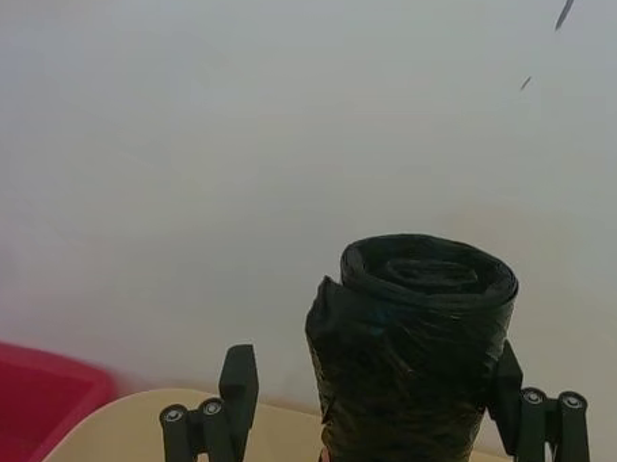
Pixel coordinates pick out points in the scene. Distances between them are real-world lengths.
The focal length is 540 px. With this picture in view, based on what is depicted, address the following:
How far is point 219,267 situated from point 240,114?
3.46 inches

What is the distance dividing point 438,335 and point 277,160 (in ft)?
0.515

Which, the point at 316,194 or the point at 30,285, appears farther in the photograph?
the point at 30,285

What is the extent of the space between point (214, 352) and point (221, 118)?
0.144 metres

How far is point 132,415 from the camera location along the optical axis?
317 mm

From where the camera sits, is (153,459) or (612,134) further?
(153,459)

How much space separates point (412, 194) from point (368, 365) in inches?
5.26

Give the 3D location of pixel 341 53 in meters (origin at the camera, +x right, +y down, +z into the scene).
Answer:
(0.015, -0.079, 0.237)

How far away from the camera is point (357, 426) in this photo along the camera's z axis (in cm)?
14.3

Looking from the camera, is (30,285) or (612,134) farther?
(30,285)

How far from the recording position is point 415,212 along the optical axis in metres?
0.257

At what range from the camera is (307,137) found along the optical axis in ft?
0.841

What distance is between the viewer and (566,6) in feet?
0.676

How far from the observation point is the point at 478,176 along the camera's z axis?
243 millimetres

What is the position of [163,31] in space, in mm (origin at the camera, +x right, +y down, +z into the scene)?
(-67, -93, 254)

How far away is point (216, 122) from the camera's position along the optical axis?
26.6 cm

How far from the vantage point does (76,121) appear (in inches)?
11.20
